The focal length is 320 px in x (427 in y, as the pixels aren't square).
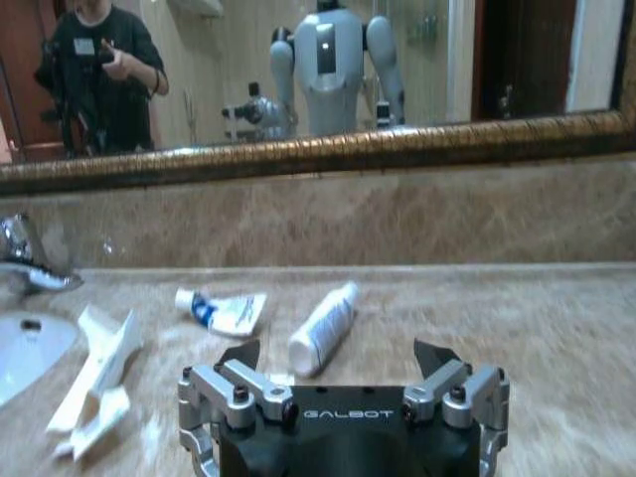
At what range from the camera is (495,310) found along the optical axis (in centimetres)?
43.7

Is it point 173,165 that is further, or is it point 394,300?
point 173,165

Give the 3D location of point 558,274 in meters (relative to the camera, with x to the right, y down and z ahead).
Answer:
(0.372, 0.033, 0.501)

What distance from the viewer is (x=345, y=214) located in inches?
22.48

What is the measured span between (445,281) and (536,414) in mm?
234

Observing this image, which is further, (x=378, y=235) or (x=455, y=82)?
(x=455, y=82)

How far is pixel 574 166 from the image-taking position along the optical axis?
494 millimetres

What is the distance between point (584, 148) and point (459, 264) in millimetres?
222

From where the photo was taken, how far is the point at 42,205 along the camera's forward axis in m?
0.678

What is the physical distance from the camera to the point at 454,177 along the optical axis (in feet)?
1.726

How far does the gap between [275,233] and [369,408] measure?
49.0 cm

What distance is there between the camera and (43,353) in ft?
1.481

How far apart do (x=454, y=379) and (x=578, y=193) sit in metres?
0.511

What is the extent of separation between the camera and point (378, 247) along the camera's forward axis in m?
0.573

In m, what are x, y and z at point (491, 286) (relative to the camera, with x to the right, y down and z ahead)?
(0.260, 0.046, 0.491)

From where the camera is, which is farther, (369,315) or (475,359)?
(369,315)

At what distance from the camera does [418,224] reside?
1.811 feet

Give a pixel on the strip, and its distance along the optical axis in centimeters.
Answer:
(100, 373), 33.3 centimeters
